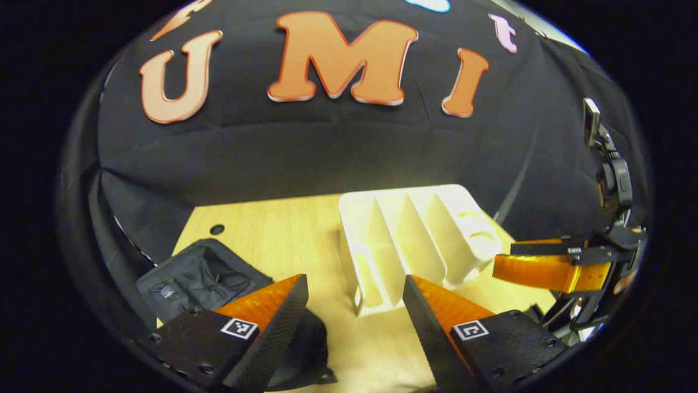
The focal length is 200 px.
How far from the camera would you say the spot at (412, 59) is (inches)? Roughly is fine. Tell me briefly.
The spot at (412, 59) has a depth from the camera of 16 inches.

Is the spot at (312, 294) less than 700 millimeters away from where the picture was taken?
Yes.

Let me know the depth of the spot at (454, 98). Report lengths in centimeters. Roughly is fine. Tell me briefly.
Measured from the camera, the spot at (454, 98) is 49 centimeters away.

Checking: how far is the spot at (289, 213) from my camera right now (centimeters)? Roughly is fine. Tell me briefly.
The z-distance from the camera to the spot at (289, 213) is 65 centimeters.

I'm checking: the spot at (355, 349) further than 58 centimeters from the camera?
No.

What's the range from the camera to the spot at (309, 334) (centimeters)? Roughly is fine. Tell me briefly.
The distance between the lens and the spot at (309, 334) is 30 centimeters.

